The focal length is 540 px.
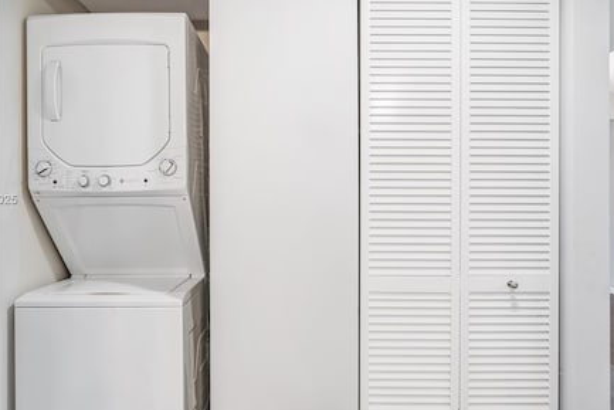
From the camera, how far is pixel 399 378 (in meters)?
2.24

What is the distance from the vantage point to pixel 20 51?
7.45ft

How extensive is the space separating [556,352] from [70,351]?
1988mm

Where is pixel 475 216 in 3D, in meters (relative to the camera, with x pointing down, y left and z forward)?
(0.05, -0.70, 2.25)

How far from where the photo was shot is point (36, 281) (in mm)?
2360

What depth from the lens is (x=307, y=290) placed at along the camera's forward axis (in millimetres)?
2188

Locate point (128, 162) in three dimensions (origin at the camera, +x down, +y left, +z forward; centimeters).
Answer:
(-18, 75, 223)

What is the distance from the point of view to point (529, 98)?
224 centimetres

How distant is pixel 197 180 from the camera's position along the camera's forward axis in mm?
2478

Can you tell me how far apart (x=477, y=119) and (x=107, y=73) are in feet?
5.10

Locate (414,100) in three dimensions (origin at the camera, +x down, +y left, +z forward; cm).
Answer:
(-43, -44, 222)

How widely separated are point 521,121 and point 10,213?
84.6 inches

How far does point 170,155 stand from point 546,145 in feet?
5.14

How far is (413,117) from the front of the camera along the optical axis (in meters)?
2.23

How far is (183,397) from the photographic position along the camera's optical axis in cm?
211

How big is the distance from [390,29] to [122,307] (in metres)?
1.57

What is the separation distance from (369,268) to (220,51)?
1080 mm

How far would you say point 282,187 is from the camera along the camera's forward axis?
2173mm
